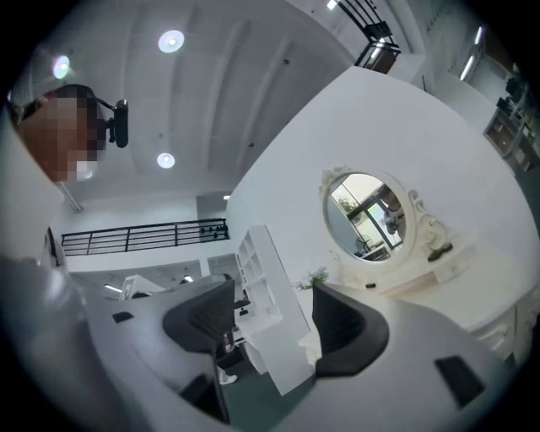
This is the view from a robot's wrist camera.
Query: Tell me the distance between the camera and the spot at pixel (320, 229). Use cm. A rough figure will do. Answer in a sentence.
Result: Seen from the camera, the spot at pixel (320, 229) lies at a depth of 90 cm.
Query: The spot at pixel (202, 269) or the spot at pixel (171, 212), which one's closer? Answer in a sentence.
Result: Between the spot at pixel (171, 212) and the spot at pixel (202, 269), the lens is nearest to the spot at pixel (202, 269).
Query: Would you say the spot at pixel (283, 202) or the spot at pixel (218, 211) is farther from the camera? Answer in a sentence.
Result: Of the spot at pixel (283, 202) and the spot at pixel (218, 211), the more remote from the camera is the spot at pixel (218, 211).
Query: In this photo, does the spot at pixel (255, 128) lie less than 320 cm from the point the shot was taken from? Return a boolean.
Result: False
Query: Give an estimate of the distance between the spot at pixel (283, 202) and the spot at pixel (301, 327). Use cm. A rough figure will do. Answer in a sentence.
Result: The 3D distance between the spot at pixel (283, 202) and the spot at pixel (301, 327) comes to 129 cm.
